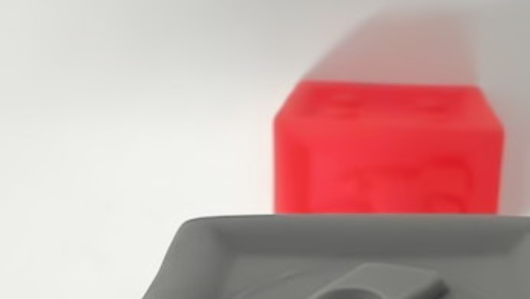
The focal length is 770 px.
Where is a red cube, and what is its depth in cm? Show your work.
Pixel: (362, 147)
Opposite edges: (276, 147), (501, 147)
Size in the image = 501 - 276 = 225 px
True size ≈ 5.2 cm
Distance = focal length * true size / size in the image = 770 * 5.2 / 225 = 17.8 cm
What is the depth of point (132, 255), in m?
0.246
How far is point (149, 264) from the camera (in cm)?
24.6
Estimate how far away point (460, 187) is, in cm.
18.4
